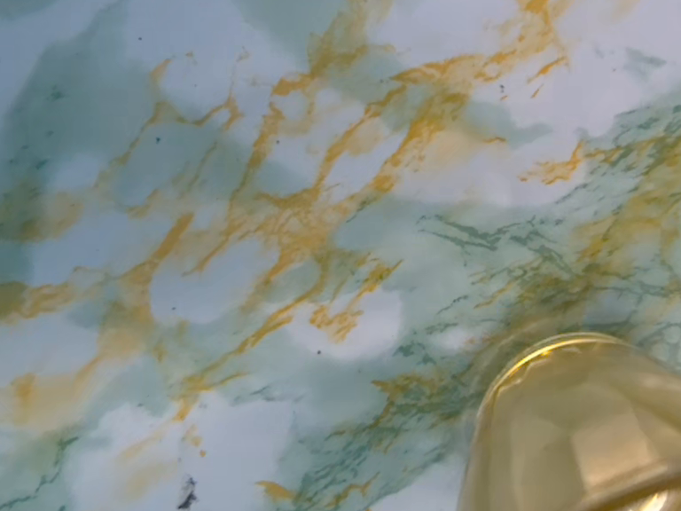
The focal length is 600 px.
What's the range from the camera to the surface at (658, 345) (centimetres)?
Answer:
The surface at (658, 345) sits about 14.0 cm away.
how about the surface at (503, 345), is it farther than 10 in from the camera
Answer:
Nope
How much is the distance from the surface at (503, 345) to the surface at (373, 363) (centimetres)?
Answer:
The distance is about 3.2 cm.
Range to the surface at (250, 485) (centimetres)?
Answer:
The camera is 15.6 cm from the surface at (250, 485).
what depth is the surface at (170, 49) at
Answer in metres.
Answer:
The depth is 0.142 m.
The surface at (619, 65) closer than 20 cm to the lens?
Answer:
Yep
